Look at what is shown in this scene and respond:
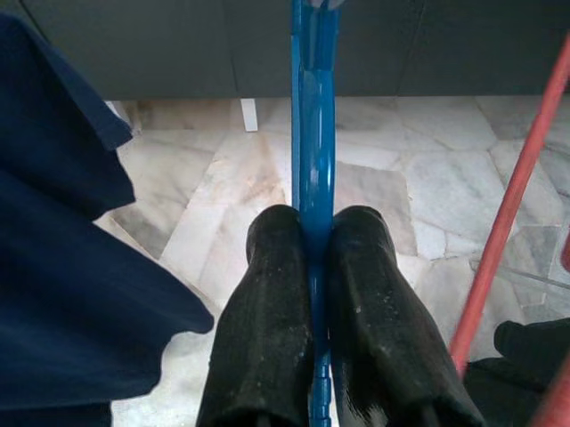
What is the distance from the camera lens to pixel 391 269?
0.224ft

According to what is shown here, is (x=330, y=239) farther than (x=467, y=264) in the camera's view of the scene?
No

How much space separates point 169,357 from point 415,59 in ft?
2.589

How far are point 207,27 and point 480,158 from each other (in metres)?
0.771

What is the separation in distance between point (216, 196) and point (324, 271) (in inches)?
34.09

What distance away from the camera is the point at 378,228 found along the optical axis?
3.24 inches

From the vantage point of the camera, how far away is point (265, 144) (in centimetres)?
100.9

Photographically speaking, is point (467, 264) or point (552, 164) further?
point (552, 164)

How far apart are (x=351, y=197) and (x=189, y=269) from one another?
0.440 meters

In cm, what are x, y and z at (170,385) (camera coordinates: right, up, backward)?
(-23.2, -34.5, -70.4)

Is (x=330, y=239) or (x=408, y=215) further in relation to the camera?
(x=408, y=215)

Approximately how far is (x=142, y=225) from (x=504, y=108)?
108.2 centimetres

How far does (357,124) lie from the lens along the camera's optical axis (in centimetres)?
103.7

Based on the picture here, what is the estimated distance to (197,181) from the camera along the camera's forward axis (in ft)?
3.123

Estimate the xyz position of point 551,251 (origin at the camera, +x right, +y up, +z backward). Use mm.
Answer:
(627, -89, -830)

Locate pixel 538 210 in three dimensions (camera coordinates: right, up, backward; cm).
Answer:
(63.4, 0.9, -88.3)

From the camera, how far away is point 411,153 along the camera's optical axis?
98.0cm

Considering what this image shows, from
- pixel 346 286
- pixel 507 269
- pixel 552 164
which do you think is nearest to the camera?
pixel 346 286

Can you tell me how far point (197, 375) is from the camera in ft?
2.337

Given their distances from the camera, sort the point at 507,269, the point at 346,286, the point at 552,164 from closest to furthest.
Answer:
the point at 346,286
the point at 507,269
the point at 552,164

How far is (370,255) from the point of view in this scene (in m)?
0.071

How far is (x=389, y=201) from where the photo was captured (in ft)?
2.980

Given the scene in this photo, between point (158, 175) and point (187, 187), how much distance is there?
0.092 meters
